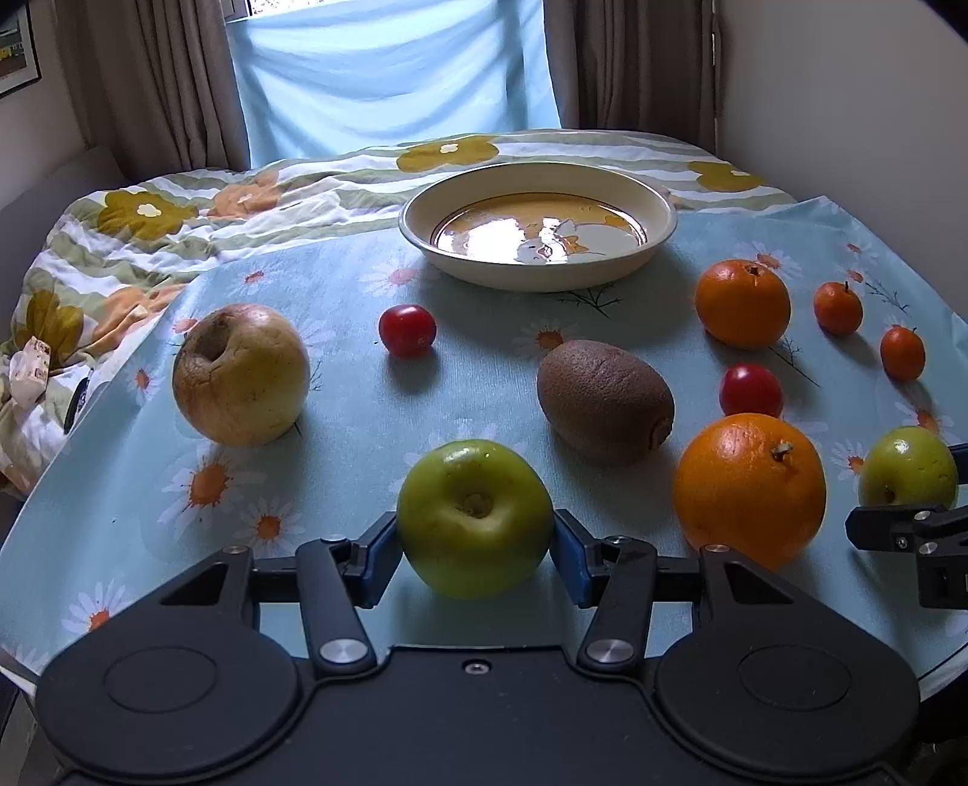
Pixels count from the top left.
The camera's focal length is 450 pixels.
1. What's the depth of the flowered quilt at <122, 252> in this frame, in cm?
80.6
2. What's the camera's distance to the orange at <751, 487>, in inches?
4.8
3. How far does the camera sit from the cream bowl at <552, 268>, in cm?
23.1
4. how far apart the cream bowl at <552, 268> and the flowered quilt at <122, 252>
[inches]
44.7
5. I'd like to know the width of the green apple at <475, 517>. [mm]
45
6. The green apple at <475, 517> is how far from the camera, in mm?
124
